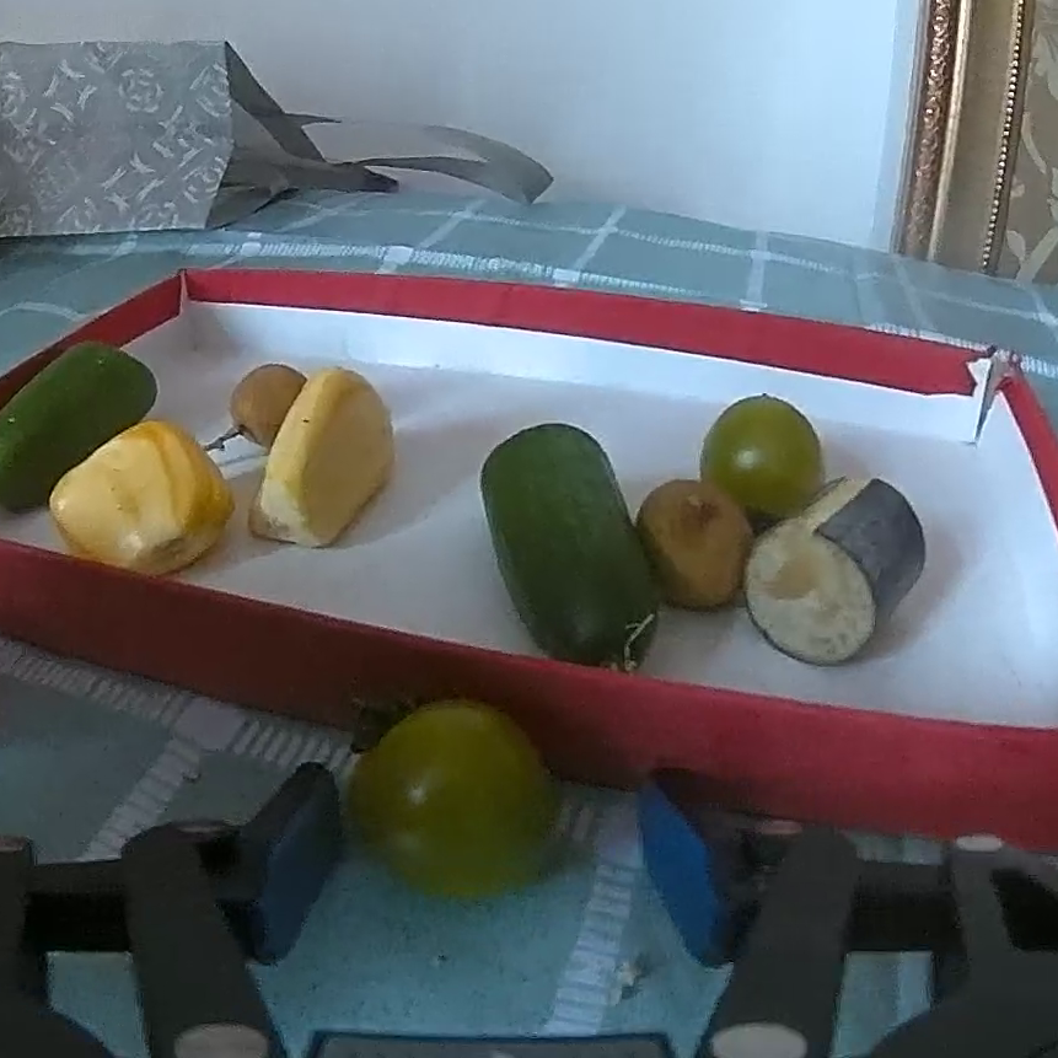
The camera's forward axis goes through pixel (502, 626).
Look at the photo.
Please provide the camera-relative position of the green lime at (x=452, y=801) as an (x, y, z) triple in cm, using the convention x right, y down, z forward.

[-0.5, 3.7, 14.0]

